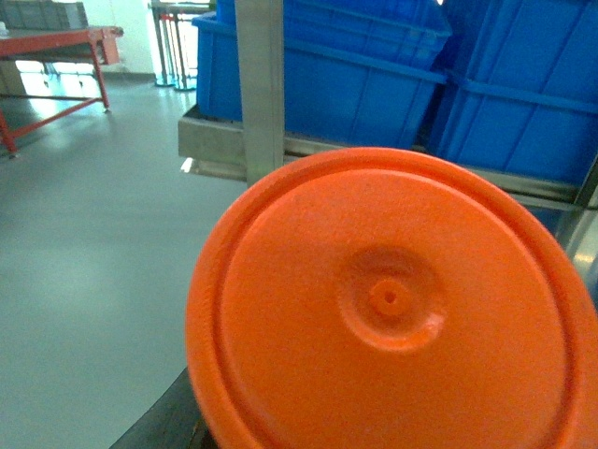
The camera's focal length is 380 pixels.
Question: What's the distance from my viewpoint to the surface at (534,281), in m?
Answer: 0.07 m

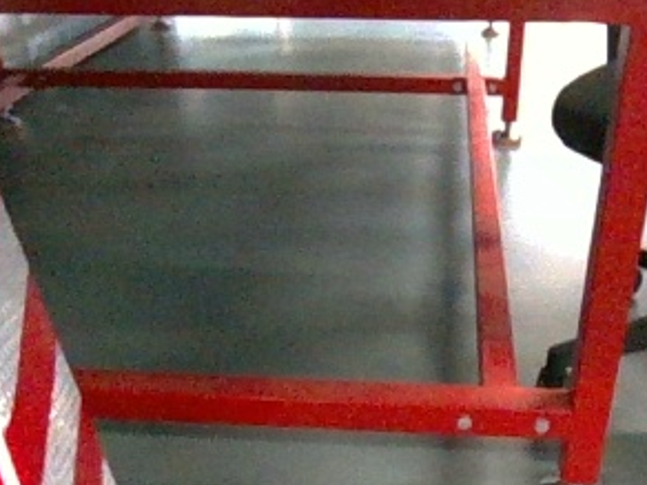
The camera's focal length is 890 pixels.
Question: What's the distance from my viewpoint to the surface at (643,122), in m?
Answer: 0.75 m

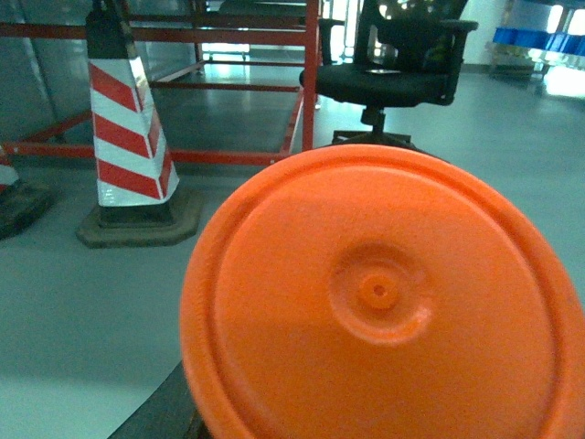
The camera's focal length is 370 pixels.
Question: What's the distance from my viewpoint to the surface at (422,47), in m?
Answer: 1.48 m

